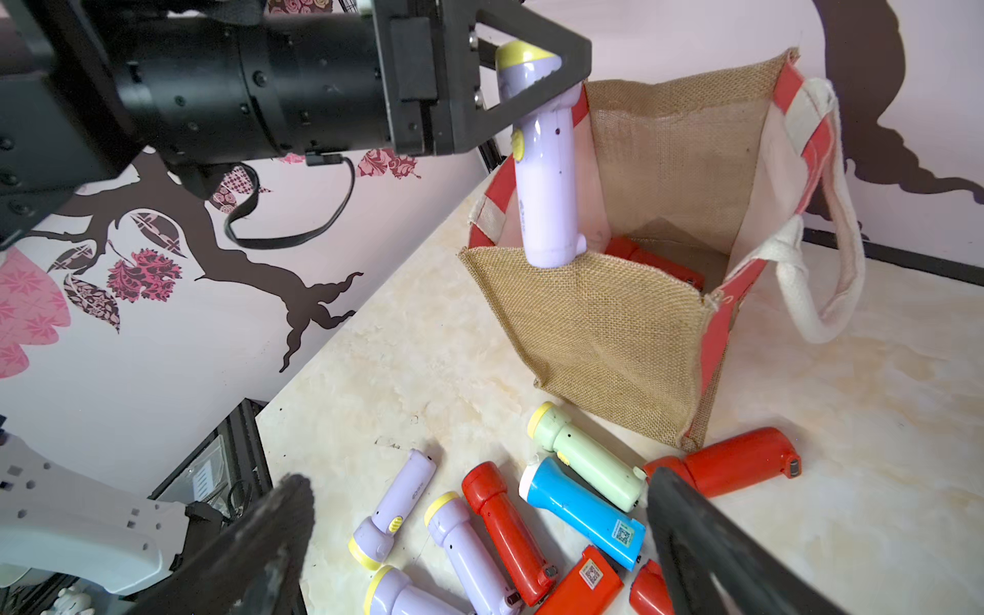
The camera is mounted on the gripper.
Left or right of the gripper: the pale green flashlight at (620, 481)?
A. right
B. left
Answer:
A. right
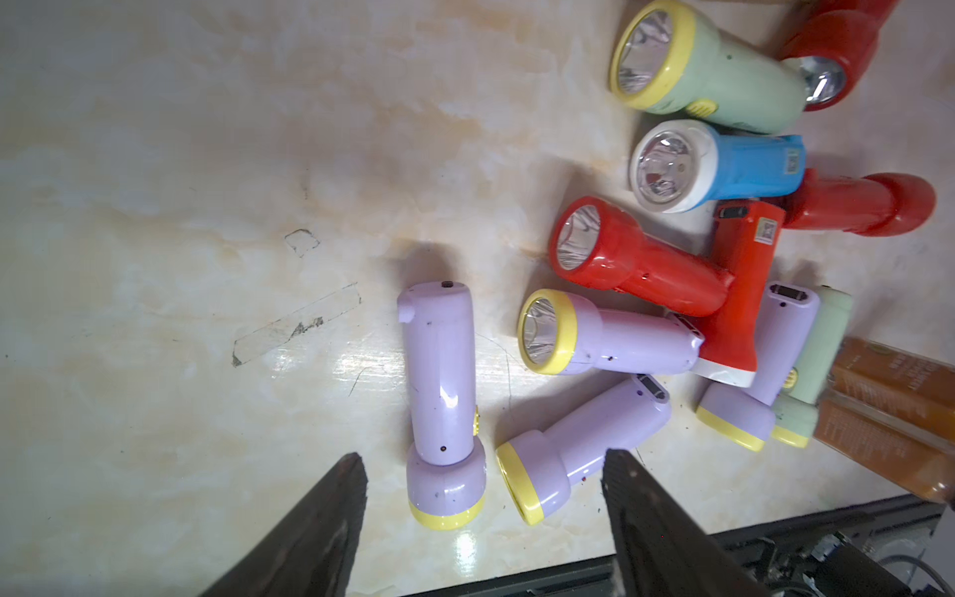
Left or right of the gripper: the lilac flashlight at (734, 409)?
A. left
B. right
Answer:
B. right
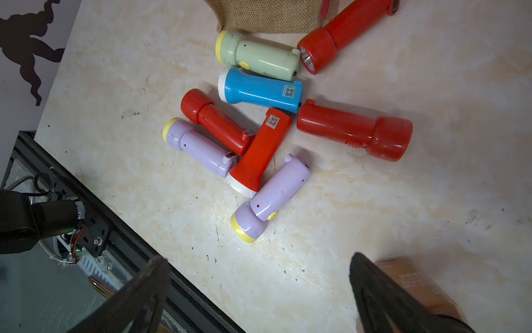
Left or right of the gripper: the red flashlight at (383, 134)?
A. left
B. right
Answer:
B. right
